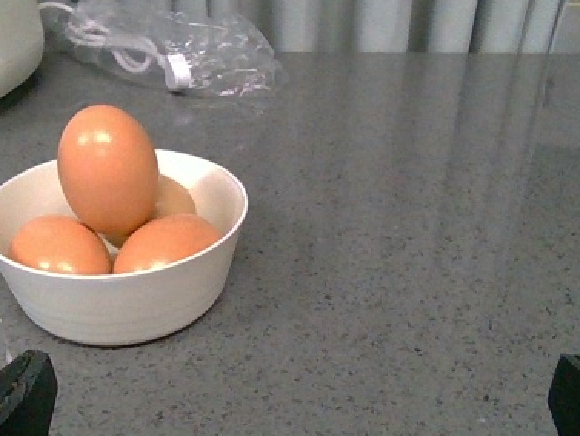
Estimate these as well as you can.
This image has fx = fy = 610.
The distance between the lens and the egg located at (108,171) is 247 millimetres.
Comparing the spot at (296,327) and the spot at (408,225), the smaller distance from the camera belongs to the spot at (296,327).
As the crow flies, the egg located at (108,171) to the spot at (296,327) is 106 millimetres.
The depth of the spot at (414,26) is 722 millimetres.
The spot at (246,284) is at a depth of 300 millimetres.
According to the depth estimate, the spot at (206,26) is 557 millimetres from the camera.
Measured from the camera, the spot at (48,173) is 299 millimetres away.
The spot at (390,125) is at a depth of 502 millimetres.
